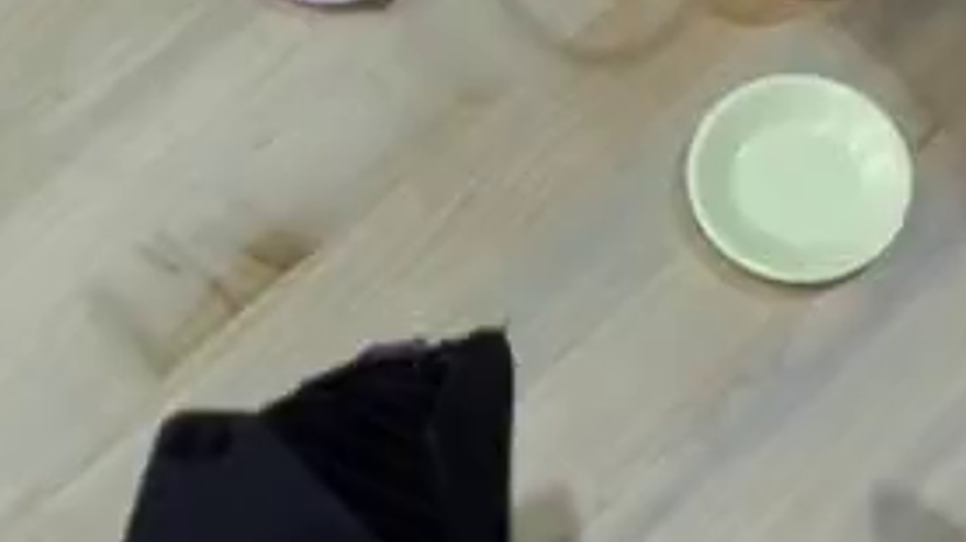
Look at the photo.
1. How far away from the viewer does the pale yellow plate located at (799, 162) sit? Use a full sentence.
The camera sees the pale yellow plate located at (799, 162) at a depth of 46.2 centimeters.
2. Measure the width of the pale yellow plate located at (799, 162) from the image. Use a full sentence.
A grasp on the pale yellow plate located at (799, 162) requires a jaw opening of about 7.9 centimeters.
